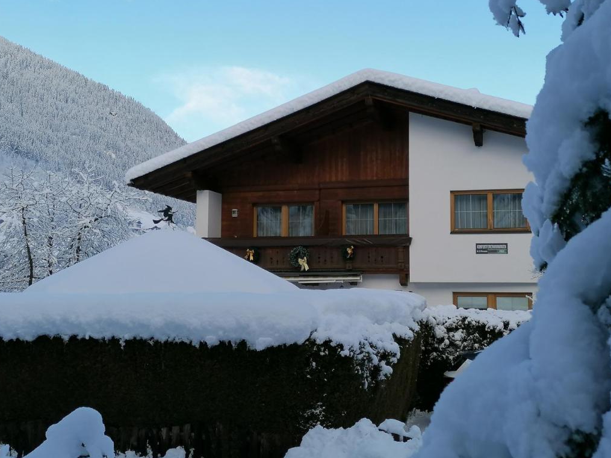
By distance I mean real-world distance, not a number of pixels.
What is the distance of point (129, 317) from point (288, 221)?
35.8 feet

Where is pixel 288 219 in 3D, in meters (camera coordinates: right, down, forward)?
(-0.49, -0.28, 16.87)

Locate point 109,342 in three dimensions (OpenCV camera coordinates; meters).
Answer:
(-2.05, 1.19, 6.11)

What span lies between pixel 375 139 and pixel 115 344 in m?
11.6

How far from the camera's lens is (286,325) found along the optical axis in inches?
229

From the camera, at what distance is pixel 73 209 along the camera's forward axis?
27414 mm

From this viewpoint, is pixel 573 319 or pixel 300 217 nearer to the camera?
pixel 573 319

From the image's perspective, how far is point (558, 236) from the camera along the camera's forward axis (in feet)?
5.52

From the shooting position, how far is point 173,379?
6007 millimetres

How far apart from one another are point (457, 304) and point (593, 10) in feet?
46.2

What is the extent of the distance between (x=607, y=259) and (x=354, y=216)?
15.0 meters

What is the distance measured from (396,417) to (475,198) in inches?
330

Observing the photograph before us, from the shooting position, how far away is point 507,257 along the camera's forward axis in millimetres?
14706

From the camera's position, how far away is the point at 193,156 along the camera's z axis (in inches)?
648

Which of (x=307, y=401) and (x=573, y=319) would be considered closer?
(x=573, y=319)

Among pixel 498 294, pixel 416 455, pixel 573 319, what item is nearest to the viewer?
pixel 573 319

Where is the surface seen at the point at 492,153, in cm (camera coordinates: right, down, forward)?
(483, -196, 1500)

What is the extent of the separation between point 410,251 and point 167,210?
8151mm

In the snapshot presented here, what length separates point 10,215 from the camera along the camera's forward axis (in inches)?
1004

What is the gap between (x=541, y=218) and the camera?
5.76ft

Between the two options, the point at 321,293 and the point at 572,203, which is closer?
the point at 572,203

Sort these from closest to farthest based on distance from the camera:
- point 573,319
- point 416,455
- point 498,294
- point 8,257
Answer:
point 573,319, point 416,455, point 498,294, point 8,257

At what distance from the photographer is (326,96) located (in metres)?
15.3
